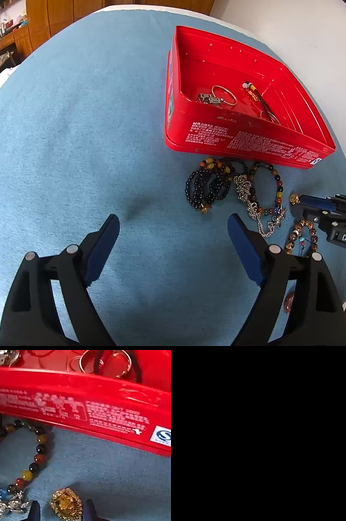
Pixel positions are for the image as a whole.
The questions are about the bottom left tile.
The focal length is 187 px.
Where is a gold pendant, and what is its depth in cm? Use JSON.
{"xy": [66, 504], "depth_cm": 11.9}
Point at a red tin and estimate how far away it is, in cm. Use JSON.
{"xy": [121, 409], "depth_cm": 8.7}
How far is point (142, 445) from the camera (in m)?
0.112
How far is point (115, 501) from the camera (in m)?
0.115
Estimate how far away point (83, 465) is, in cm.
12.8
